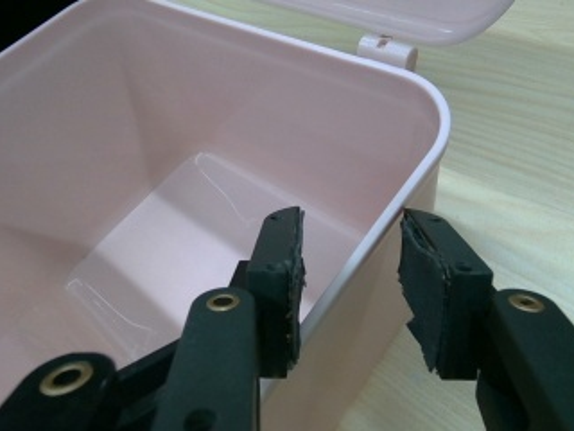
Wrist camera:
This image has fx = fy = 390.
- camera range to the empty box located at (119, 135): 0.265 m.
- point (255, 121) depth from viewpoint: 0.224 m.
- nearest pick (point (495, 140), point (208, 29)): Point (208, 29).
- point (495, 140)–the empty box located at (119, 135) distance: 0.251 m.
